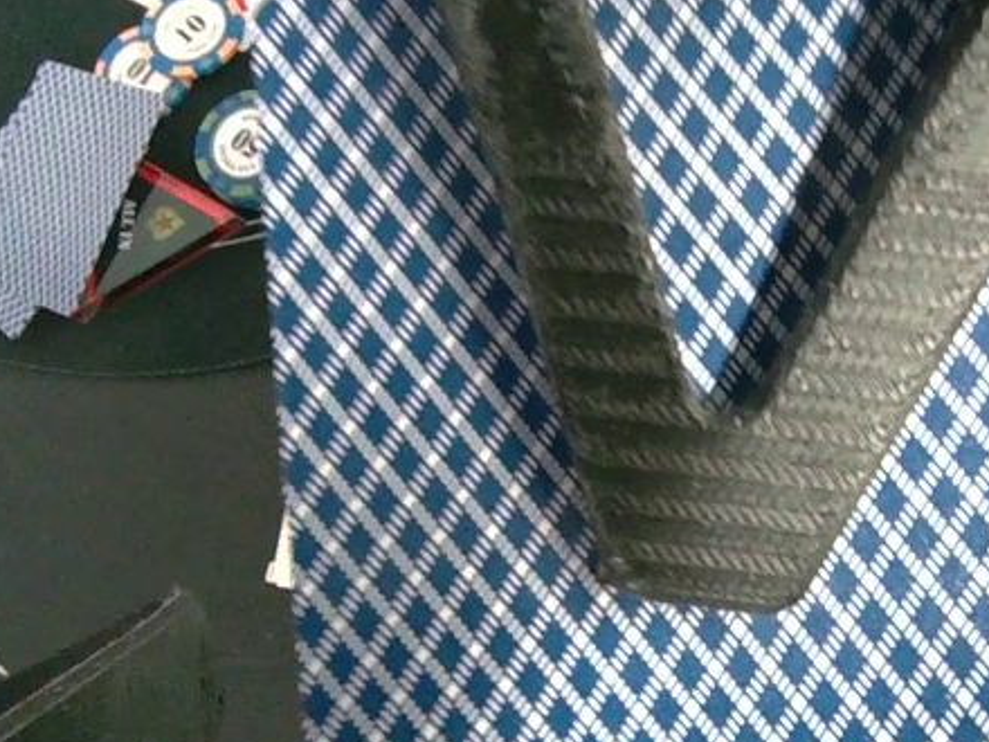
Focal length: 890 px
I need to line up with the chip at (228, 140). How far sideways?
Left: 5.3in.
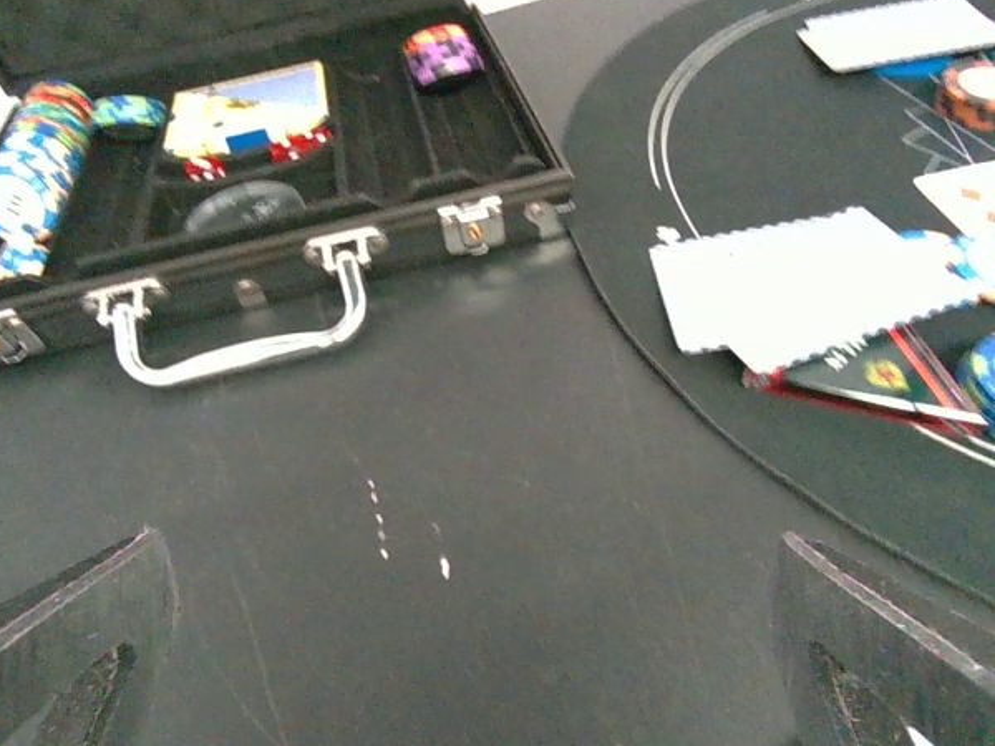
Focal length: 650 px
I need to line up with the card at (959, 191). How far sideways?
Right: 8.2in.
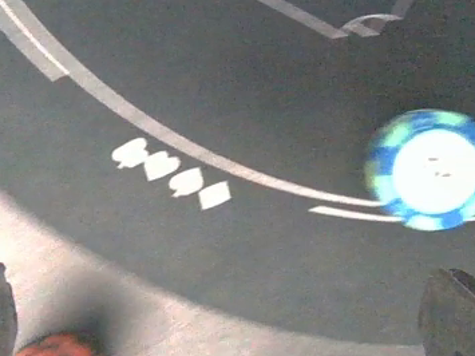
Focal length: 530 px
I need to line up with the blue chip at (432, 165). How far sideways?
Right: 2.8in.
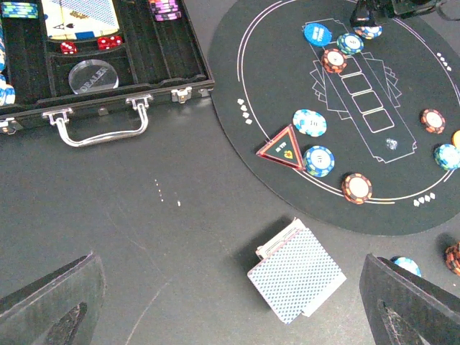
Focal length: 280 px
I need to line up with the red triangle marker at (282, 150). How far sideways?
Right: 2.6in.
